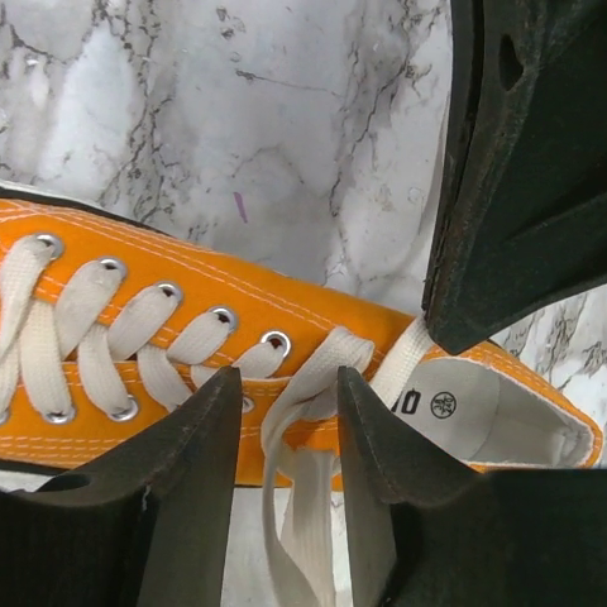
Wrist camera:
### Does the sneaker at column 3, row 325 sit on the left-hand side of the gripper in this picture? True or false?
true

